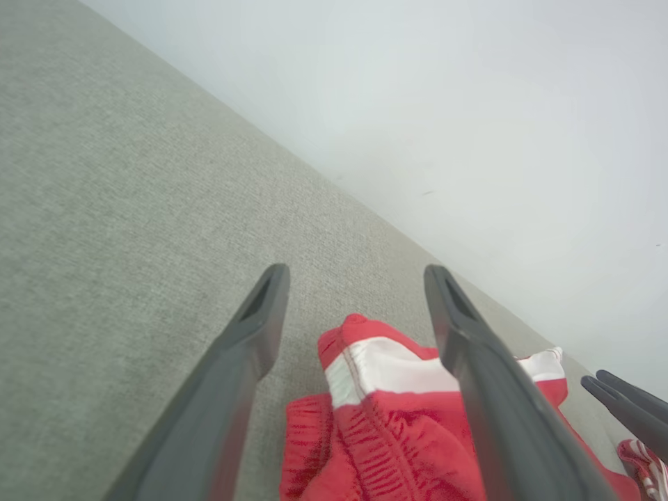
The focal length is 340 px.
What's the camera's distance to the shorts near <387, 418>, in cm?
It's about 11.8 cm away.
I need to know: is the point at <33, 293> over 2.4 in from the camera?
Yes.
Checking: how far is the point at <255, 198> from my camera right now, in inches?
That's 9.0 in.
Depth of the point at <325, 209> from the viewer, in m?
0.286 m, roughly.
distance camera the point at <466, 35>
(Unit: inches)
Approximately 15.7 in.
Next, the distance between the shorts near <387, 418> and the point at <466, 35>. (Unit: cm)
approx 44.6 cm
